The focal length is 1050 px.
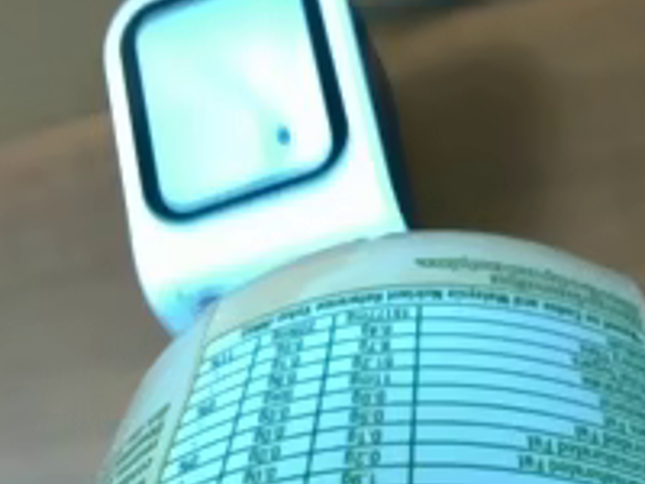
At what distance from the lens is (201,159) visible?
1.110 feet

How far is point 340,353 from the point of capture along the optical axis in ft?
0.27

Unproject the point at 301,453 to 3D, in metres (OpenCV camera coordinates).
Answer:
(-0.001, 0.015, 0.075)

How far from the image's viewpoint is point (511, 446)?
0.239 ft

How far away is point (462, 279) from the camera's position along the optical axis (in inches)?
3.52

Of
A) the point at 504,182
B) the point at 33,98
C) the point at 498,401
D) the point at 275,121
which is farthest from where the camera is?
the point at 33,98

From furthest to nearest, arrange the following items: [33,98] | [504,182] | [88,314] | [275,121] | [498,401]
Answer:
1. [33,98]
2. [88,314]
3. [504,182]
4. [275,121]
5. [498,401]

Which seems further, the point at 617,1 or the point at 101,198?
the point at 101,198

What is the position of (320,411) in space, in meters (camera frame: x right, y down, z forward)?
(0.000, 0.013, 0.078)

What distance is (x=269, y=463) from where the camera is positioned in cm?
7.6

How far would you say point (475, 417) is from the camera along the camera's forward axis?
0.246 feet

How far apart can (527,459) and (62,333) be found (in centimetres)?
36.4

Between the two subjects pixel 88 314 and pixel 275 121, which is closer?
pixel 275 121

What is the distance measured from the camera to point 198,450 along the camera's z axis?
8.2 centimetres

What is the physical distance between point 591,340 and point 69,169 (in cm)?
40.6

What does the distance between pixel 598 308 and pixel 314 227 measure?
23.2 centimetres

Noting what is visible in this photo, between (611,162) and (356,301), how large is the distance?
0.949ft

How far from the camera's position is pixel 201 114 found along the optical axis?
343mm

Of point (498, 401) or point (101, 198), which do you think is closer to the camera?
point (498, 401)

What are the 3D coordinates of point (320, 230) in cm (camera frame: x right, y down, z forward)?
(0.1, -0.3, 31.9)

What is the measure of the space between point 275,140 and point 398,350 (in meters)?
0.25

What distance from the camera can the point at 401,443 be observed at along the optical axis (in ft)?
0.24

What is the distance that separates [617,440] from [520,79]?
1.095 ft
